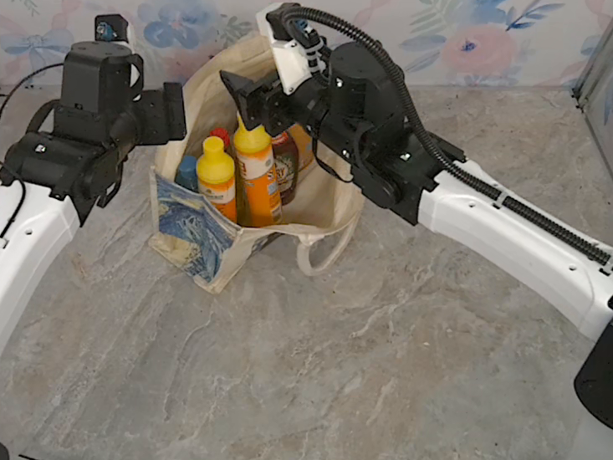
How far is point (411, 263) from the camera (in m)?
1.000
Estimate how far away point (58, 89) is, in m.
1.249
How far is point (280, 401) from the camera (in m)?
0.863
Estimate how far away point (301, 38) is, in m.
0.619
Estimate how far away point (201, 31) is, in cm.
117.7
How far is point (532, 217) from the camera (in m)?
0.530
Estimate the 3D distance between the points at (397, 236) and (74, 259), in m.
0.527
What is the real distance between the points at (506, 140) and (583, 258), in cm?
70.4
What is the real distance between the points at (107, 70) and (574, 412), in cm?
77.1
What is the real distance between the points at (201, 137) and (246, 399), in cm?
36.7
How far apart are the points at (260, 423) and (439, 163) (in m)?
0.484
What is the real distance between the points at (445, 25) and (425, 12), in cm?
5.4
